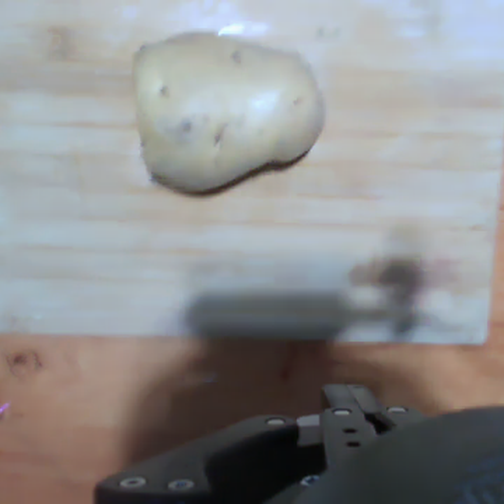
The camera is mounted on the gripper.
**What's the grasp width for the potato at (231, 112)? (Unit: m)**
The potato at (231, 112): about 0.099 m.

